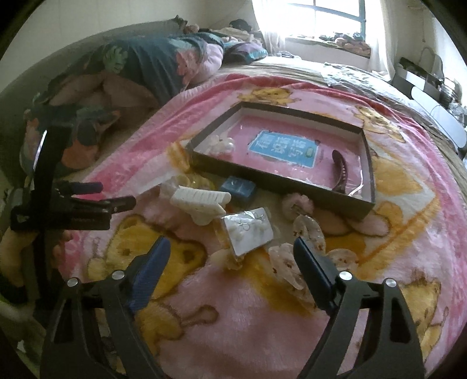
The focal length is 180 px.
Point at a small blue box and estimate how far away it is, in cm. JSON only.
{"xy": [240, 186], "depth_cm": 23.4}
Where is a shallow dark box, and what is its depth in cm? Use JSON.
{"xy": [280, 177], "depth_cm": 22.2}
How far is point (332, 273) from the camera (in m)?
0.075
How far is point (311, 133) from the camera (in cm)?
35.1
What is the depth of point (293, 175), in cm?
27.1
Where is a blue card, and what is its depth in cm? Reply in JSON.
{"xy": [281, 148], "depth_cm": 31.4}
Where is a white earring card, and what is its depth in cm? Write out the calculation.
Pixel: (248, 230)
Edge pixels: (242, 211), (255, 248)
Size in pixels = √((255 - 242)² + (248 - 211)²) = 39 px
True size ≈ 4.1 cm
Depth = focal length · true size / size in pixels = 180 · 4.1 / 39 = 18.9 cm
